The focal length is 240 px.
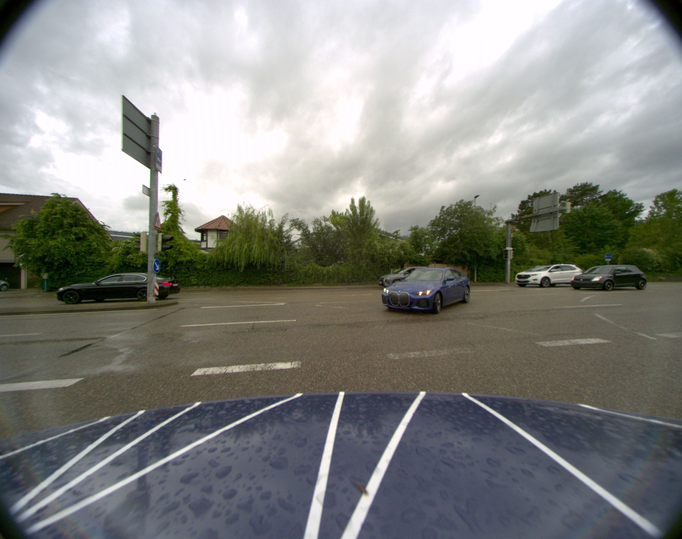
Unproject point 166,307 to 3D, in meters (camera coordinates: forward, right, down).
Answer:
(9.77, -7.16, 1.45)

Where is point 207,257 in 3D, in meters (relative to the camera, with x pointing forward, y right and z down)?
(20.72, -11.61, -1.26)

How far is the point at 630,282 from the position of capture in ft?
45.8

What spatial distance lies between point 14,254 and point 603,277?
131 feet

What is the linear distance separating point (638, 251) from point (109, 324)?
45568 millimetres

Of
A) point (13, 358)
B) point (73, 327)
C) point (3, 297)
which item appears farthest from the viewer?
point (3, 297)

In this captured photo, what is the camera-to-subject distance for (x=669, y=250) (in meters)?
27.6

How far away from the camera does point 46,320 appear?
806cm

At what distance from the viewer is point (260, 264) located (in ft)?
71.0

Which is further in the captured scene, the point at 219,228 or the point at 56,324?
the point at 219,228

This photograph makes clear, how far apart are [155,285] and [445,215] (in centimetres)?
2451

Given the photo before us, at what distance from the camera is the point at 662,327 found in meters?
5.90

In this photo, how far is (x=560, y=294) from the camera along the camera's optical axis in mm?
11871

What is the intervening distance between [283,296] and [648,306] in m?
15.6

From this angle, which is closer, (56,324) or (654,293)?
(56,324)

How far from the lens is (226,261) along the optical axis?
66.3 ft

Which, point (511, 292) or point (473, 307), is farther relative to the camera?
point (511, 292)

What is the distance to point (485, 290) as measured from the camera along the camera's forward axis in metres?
14.6

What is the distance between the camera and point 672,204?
2953cm

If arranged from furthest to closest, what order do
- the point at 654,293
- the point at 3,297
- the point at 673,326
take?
1. the point at 3,297
2. the point at 654,293
3. the point at 673,326

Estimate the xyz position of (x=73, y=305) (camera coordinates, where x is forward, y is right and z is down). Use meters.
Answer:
(11.30, -12.70, 1.55)

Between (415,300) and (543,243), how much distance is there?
136 feet

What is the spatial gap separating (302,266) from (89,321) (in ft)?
51.1
